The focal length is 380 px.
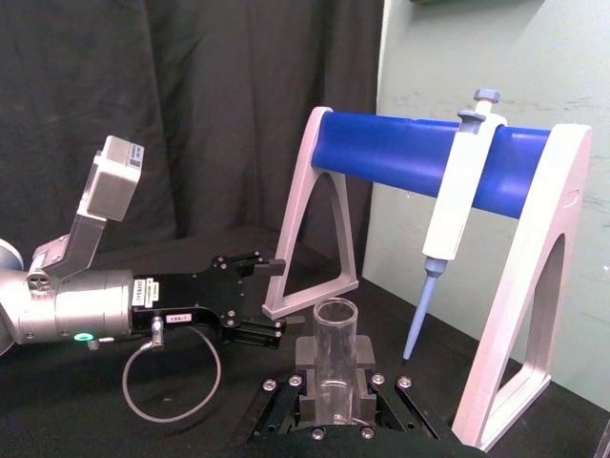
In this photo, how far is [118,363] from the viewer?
42.6cm

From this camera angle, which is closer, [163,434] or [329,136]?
[163,434]

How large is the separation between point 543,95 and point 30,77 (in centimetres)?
82.9

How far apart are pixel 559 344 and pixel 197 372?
0.683 metres

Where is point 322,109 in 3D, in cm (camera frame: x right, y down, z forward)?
(2.3, -15.1, 47.1)

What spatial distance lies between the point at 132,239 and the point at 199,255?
0.481 feet

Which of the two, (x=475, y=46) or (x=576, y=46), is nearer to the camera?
(x=576, y=46)

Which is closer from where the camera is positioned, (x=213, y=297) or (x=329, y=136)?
(x=213, y=297)

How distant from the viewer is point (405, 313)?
0.552 meters

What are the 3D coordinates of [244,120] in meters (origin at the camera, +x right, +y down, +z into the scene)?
(-0.125, -0.227, 0.782)

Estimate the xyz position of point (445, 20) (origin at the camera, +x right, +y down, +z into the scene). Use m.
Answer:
(0.281, -0.417, 0.740)

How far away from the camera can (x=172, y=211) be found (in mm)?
765

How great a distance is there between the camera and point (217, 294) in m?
0.349

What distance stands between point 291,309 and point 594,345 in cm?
56.2

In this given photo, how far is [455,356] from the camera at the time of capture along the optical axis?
1.518ft

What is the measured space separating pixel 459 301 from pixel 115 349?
2.398 ft

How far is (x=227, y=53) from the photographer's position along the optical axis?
2.359 feet

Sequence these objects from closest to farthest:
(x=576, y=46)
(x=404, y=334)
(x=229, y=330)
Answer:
(x=229, y=330)
(x=404, y=334)
(x=576, y=46)

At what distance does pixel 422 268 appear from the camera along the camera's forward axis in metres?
0.943

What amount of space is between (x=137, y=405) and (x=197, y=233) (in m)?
0.489

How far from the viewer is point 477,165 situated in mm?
294

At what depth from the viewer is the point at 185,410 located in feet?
1.203

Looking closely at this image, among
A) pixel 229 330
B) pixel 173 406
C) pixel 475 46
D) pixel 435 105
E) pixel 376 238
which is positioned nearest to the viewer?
pixel 229 330
